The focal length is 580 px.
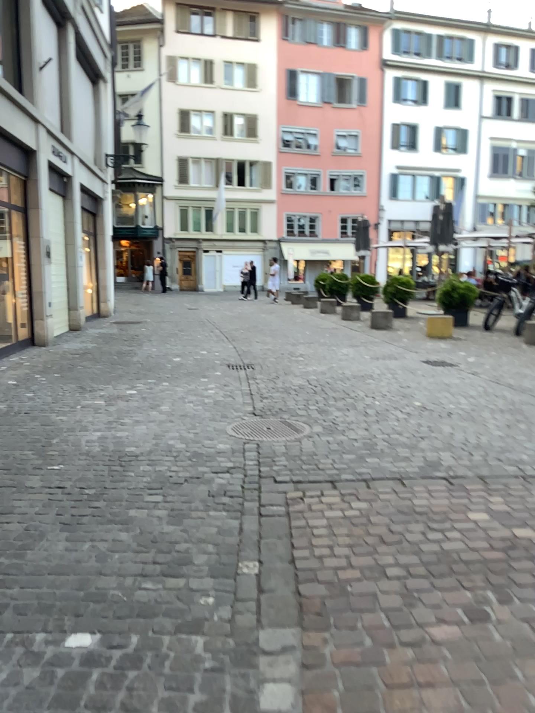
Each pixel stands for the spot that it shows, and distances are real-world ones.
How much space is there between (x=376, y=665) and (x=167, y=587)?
90 cm

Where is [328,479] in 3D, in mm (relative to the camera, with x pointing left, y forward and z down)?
(-388, 3629, 811)

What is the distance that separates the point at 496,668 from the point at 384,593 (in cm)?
53

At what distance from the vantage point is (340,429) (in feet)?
15.5

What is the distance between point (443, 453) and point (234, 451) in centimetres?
147

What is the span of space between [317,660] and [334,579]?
20.4 inches

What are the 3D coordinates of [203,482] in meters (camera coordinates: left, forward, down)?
(0.39, 3.60, 0.82)

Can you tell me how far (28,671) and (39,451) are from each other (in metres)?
2.47

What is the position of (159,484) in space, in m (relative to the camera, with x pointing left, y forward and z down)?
(0.65, 3.54, 0.82)

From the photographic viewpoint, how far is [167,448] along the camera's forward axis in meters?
4.25

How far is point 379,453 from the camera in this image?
4105 mm

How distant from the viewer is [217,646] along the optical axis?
201 cm

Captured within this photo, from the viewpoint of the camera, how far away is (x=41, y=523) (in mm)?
2965

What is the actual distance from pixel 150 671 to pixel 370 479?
203cm

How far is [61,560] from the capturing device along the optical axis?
2.59 m

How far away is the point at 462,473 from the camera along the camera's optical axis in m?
3.67

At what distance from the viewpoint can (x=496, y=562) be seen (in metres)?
2.53

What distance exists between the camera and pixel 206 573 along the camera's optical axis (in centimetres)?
249
